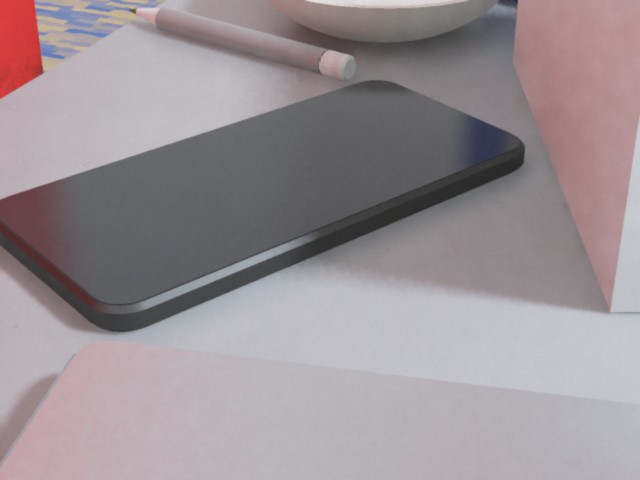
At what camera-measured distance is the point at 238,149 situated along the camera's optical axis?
373mm

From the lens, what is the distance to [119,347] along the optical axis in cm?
27.1

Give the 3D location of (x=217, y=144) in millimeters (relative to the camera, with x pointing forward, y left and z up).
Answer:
(376, 33, 31)

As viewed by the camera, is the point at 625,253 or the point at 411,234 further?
the point at 411,234

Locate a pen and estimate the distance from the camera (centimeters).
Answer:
(251, 42), 46.0 centimeters

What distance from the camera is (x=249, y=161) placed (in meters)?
0.365

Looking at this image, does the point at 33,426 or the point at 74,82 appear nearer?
the point at 33,426

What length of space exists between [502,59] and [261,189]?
0.514 ft

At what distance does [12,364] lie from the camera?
28.6 centimetres

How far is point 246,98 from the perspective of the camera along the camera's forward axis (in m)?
0.429

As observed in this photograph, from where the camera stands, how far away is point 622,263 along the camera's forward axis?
29.7 centimetres

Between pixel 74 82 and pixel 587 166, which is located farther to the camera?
pixel 74 82

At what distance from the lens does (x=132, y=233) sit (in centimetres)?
32.6

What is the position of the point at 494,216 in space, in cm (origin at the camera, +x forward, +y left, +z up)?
(35.1, -5.3, 0.7)

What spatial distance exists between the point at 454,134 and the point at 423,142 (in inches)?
0.48

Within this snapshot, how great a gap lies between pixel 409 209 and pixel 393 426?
0.370 feet

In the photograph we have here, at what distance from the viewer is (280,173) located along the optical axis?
1.174 feet

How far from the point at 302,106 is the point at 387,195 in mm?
71
